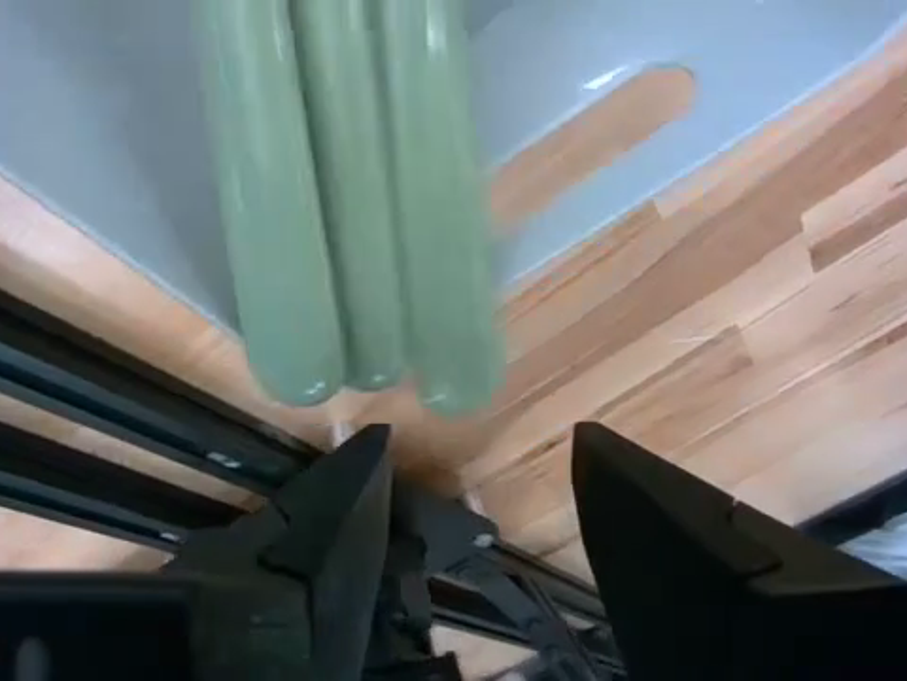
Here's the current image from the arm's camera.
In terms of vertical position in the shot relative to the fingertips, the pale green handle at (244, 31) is further up.
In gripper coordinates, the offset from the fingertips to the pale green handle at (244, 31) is 1.8in to the left, 2.8in up and 1.4in forward.
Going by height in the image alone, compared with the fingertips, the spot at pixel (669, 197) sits higher.
